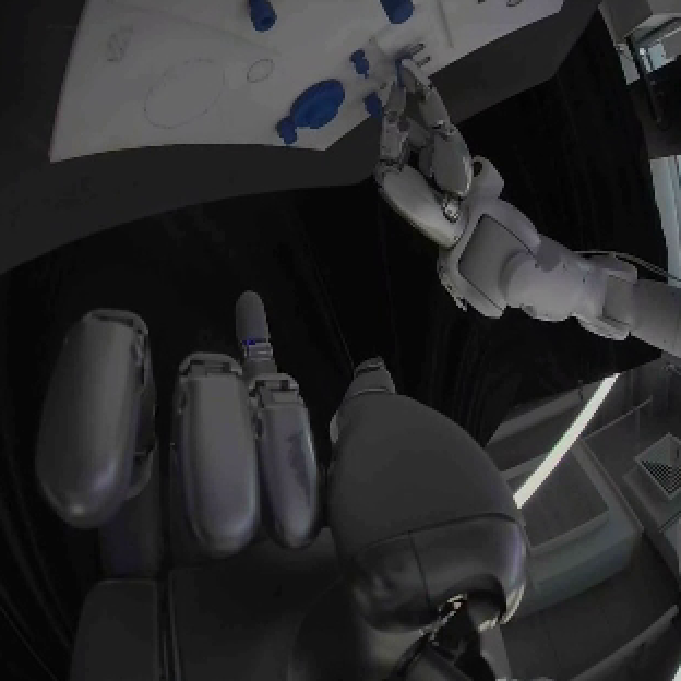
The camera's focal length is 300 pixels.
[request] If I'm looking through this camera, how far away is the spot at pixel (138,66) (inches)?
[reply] 4.5 in
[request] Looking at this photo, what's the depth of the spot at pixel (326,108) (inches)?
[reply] 10.7 in
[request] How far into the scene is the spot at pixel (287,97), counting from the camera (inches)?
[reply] 9.5 in
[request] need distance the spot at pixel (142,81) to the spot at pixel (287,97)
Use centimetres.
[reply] 14.6 cm
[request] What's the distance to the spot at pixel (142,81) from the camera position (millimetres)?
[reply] 126 mm
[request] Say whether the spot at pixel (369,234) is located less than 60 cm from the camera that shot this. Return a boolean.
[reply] false
